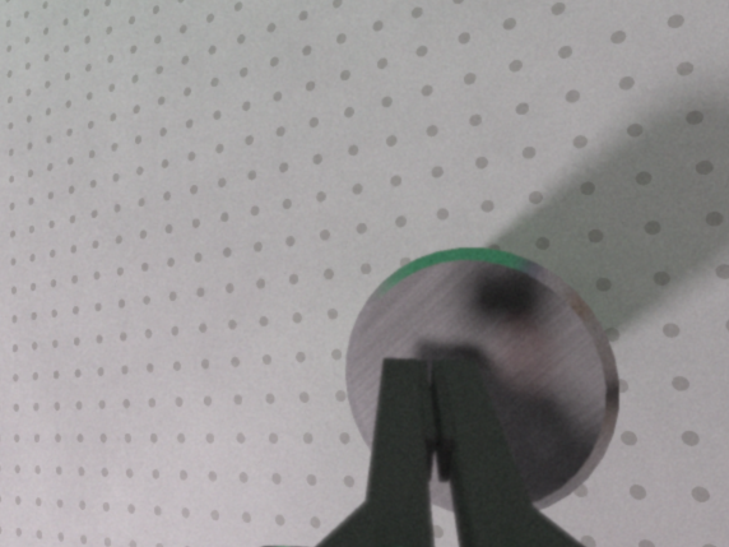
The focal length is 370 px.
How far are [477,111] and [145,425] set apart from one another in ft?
1.022

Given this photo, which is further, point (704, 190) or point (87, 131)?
point (87, 131)

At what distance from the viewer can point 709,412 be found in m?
0.166

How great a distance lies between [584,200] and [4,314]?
0.464m

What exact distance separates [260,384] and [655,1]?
0.309 meters

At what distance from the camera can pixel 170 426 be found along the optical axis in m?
0.273

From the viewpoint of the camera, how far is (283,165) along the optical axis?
0.251m

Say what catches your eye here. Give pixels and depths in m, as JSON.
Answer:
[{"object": "can", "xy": [514, 351], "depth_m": 0.095}]

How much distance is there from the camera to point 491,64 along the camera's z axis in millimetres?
208

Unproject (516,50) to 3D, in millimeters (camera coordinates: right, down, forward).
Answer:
(85, -124, 203)

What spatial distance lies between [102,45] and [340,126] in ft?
0.778

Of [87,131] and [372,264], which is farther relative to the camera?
[87,131]

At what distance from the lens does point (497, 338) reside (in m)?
0.097

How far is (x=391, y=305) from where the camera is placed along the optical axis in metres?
0.107

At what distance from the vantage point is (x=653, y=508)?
0.172m

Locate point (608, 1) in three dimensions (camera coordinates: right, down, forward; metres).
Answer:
(0.128, -0.142, 0.189)

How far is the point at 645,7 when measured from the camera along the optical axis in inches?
7.19
